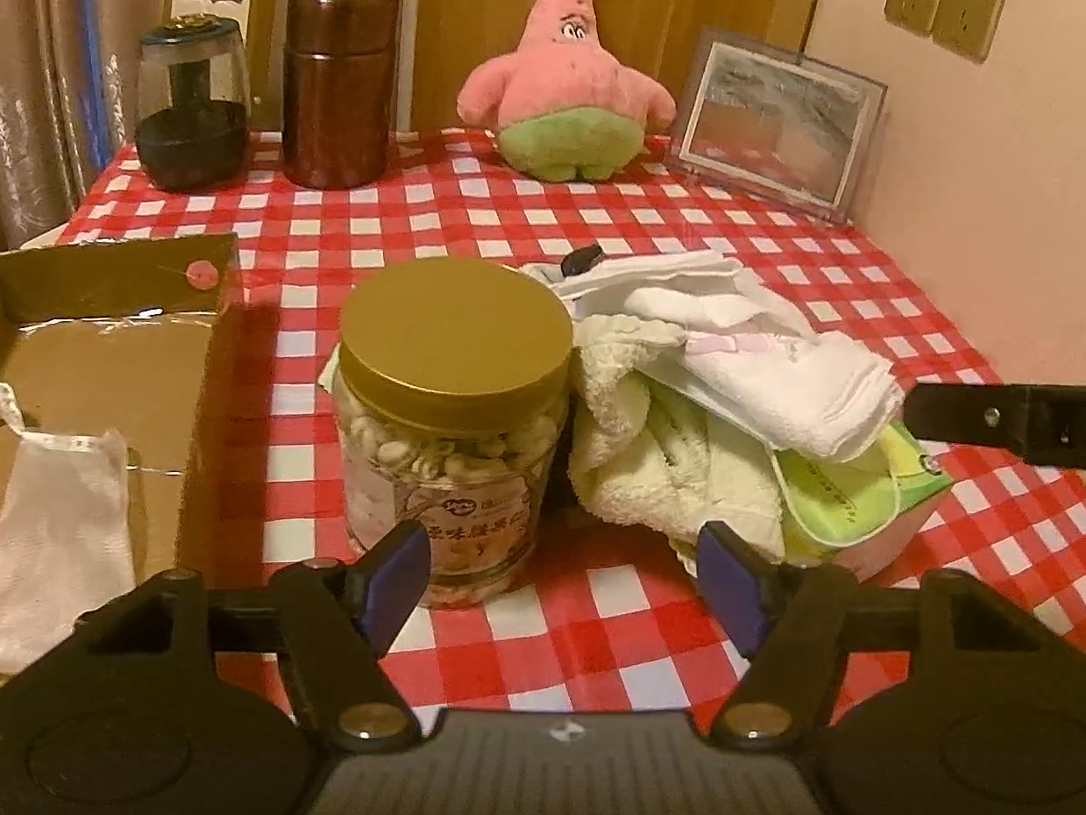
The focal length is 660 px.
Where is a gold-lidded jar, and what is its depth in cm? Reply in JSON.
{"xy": [453, 351], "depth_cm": 24.0}
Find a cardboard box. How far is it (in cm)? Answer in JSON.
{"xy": [132, 351], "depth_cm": 38.8}
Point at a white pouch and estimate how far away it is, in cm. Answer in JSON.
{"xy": [59, 556], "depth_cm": 24.6}
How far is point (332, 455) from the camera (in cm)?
36.3
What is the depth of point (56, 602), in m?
0.231
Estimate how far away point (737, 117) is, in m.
0.686
